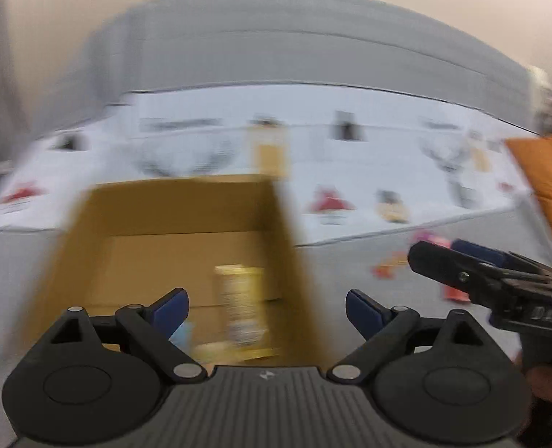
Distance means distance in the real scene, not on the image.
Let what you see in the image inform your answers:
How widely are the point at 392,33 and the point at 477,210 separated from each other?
484 millimetres

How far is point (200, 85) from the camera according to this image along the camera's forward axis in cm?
44.1

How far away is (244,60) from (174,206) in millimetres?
315

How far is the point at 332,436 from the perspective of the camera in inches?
1.53

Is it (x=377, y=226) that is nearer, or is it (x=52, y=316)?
(x=52, y=316)

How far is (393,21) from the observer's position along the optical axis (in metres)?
0.48

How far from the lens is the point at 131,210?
35.9 cm

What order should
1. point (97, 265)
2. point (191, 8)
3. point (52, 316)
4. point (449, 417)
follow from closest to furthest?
point (449, 417)
point (52, 316)
point (97, 265)
point (191, 8)

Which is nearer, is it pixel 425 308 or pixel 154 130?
pixel 425 308

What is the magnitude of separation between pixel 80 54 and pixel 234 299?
60.5cm

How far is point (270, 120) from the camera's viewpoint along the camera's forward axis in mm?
474

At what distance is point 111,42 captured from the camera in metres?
0.40

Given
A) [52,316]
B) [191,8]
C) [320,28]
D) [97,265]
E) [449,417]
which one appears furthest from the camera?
[320,28]

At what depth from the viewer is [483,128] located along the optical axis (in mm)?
602

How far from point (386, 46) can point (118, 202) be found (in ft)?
2.12

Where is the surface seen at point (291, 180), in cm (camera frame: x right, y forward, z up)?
(2.8, 48.3, 7.8)

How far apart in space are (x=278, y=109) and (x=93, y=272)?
418mm

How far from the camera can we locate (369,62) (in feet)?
1.64

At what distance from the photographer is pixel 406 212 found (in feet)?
1.67

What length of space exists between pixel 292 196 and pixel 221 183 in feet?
0.53

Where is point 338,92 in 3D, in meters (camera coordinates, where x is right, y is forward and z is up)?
(0.129, 0.498, 0.269)

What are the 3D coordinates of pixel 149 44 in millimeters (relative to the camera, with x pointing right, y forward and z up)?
(-248, 407, 359)

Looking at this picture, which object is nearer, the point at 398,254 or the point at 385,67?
the point at 398,254
